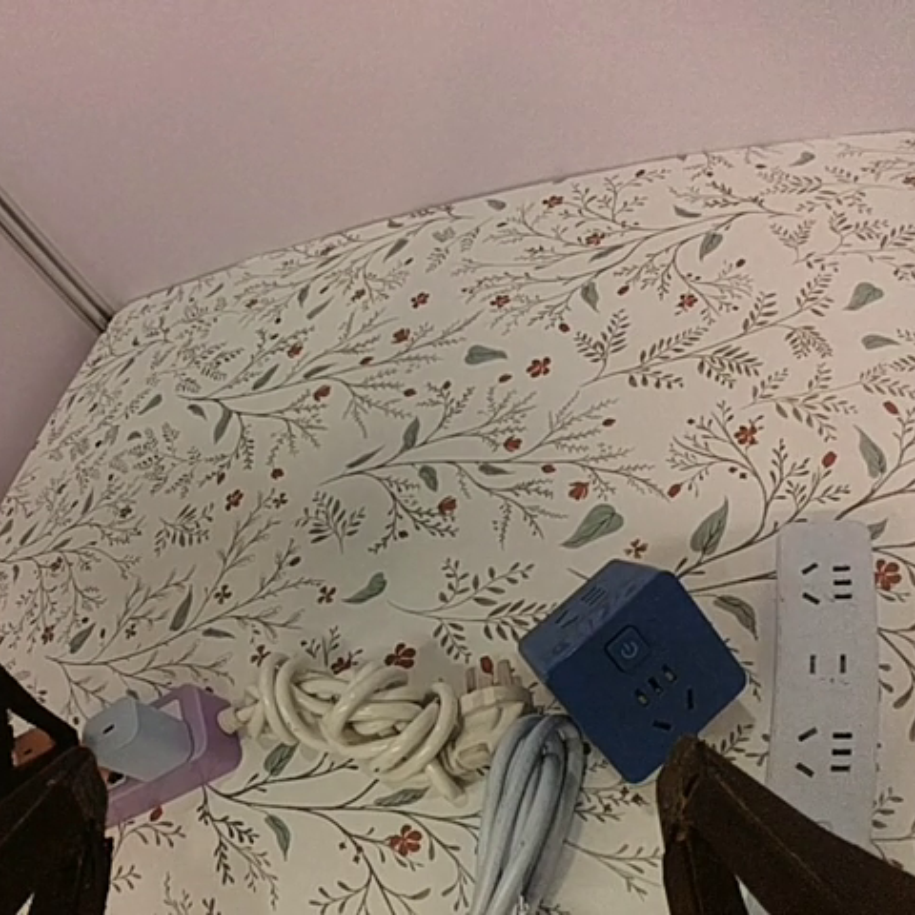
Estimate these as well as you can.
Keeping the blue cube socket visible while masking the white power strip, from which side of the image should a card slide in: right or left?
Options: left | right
right
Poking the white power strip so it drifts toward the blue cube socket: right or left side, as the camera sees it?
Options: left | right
right
